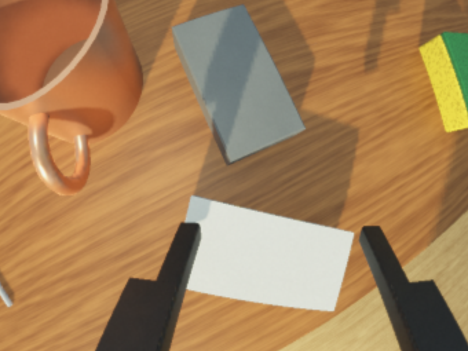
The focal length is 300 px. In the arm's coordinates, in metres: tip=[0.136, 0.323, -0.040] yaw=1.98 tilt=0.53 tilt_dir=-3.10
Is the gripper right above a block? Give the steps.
Block: at (266, 256)
Spot straight below the gripper: (274, 229)
Offset right in the image ~ -0.005 m
Offset up in the image ~ -0.016 m
Image right, in the arm's axes = (cos(yaw), sin(yaw)) = (cos(1.98), sin(1.98)) = (-0.398, 0.917)
Image up, in the arm's axes = (-sin(yaw), cos(yaw)) = (-0.917, -0.398)
Move = offset right * image right + offset up * image up = -0.005 * (-0.398, 0.917) + (-0.016) * (-0.917, -0.398) = (0.017, 0.002) m
New position = tip + move = (0.136, 0.323) + (0.017, 0.002) = (0.153, 0.325) m
Distance to move = sqrt(0.017**2 + 0.002**2) = 0.017 m
Lined up (within 0.02 m)? 0.017 < 0.02, so yes
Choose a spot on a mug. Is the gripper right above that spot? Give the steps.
Mug: at (40, 46)
Spot straight below the gripper: (274, 229)
Offset right in the image ~ -0.165 m
Offset up in the image ~ 0.114 m
Image right, in the arm's axes = (cos(yaw), sin(yaw)) = (cos(1.98), sin(1.98)) = (-0.398, 0.917)
Image up, in the arm's axes = (-sin(yaw), cos(yaw)) = (-0.917, -0.398)
Move = offset right * image right + offset up * image up = -0.165 * (-0.398, 0.917) + 0.114 * (-0.917, -0.398) = (-0.039, -0.197) m
New position = tip + move = (0.136, 0.323) + (-0.039, -0.197) = (0.097, 0.126) m
Distance to move = sqrt((-0.039)**2 + (-0.197)**2) = 0.201 m
Lined up (within 0.02 m)? 0.201 >= 0.02, so no
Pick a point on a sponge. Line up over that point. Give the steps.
Sponge: at (461, 80)
Spot straight below the gripper: (274, 229)
Offset right in the image ~ 0.165 m
Offset up in the image ~ 0.121 m
Image right, in the arm's axes = (cos(yaw), sin(yaw)) = (cos(1.98), sin(1.98)) = (-0.398, 0.917)
Image up, in the arm's axes = (-sin(yaw), cos(yaw)) = (-0.917, -0.398)
Move = offset right * image right + offset up * image up = 0.165 * (-0.398, 0.917) + 0.121 * (-0.917, -0.398) = (-0.177, 0.103) m
New position = tip + move = (0.136, 0.323) + (-0.177, 0.103) = (-0.041, 0.426) m
Distance to move = sqrt((-0.177)**2 + 0.103**2) = 0.205 m
Lined up before the move (within 0.02 m)? 0.205 >= 0.02, so no
